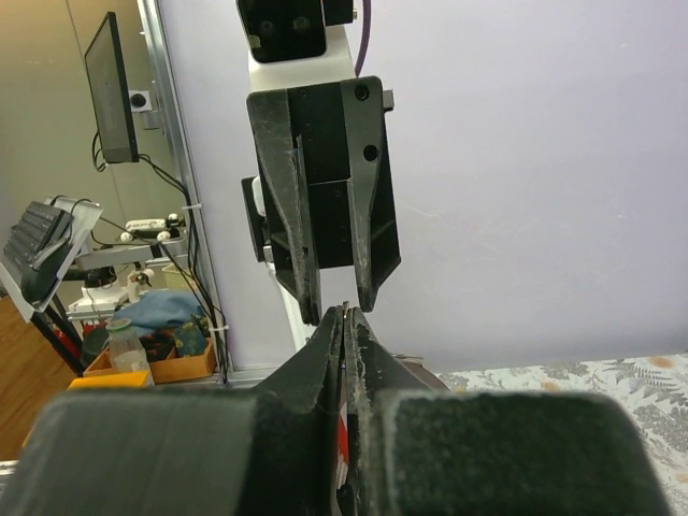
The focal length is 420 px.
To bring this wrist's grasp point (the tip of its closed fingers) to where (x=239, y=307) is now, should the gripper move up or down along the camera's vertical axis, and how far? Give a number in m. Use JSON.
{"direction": "down", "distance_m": 0.077}

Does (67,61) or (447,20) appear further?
(67,61)

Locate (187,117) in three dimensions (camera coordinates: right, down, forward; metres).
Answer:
(-0.294, -0.266, 0.768)

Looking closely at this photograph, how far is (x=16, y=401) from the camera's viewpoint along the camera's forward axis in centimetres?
196.5

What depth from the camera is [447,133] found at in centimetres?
77.6

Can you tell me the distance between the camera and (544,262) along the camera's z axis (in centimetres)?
84.5

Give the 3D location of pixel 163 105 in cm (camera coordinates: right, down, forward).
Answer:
(-32.9, -28.1, 74.8)

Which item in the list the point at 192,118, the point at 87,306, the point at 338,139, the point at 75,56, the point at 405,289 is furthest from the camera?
the point at 75,56

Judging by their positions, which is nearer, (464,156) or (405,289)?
(464,156)

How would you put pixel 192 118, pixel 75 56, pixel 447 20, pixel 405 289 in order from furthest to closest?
pixel 75 56 → pixel 405 289 → pixel 192 118 → pixel 447 20

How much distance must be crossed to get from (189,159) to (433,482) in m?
0.842

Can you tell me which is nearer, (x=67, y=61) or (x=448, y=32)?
(x=448, y=32)

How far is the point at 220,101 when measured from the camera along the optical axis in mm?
757

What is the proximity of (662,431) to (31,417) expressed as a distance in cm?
249.1

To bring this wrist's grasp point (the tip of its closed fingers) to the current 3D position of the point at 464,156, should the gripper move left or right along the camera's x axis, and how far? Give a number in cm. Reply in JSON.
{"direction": "right", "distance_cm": 22.0}

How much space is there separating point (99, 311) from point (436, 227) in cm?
107.9

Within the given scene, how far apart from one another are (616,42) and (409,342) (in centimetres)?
67.3

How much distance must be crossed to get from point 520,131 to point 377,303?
1.412ft

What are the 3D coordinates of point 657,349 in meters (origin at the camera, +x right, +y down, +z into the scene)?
(0.668, 0.188, 0.898)

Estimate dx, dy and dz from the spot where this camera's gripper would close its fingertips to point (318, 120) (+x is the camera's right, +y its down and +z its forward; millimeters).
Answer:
(-15, -93, 71)

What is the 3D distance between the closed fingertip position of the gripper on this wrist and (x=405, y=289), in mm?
732

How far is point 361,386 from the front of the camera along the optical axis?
0.080 metres

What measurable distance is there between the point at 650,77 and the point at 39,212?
1.156 meters

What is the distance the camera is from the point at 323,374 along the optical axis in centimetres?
8.7

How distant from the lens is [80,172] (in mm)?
2366

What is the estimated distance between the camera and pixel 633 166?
0.784 m

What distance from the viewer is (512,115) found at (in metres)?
0.762
